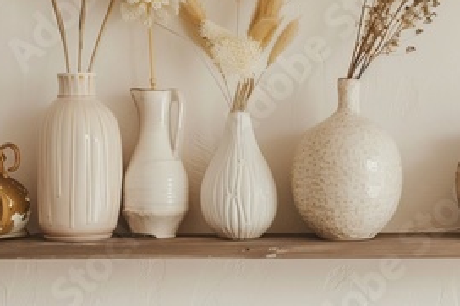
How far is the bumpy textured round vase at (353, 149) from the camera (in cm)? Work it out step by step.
Edge pixels: (346, 78), (346, 240)
True size ≈ 24.7 cm
Size in the image = 240 − 78 = 162 px
Focal length ≈ 950 px
Distance from the camera = focal length × true size ÷ size in the image = 950 × 24.7 ÷ 162 = 144.8 cm
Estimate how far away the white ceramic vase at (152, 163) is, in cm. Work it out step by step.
Edge pixels: (155, 88), (155, 238)
True size ≈ 23.3 cm
Size in the image = 238 − 88 = 150 px
Distance from the camera = focal length × true size ÷ size in the image = 950 × 23.3 ÷ 150 = 147.6 cm
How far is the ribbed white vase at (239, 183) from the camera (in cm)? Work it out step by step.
Edge pixels: (239, 110), (238, 239)
True size ≈ 19.8 cm
Size in the image = √((239 − 238)² + (239 − 110)²) = 129 px
Distance from the camera = focal length × true size ÷ size in the image = 950 × 19.8 ÷ 129 = 145.8 cm
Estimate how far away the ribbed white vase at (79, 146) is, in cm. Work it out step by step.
Edge pixels: (79, 72), (79, 241)
True size ≈ 25.7 cm
Size in the image = 241 − 72 = 169 px
Distance from the camera = focal length × true size ÷ size in the image = 950 × 25.7 ÷ 169 = 144.5 cm
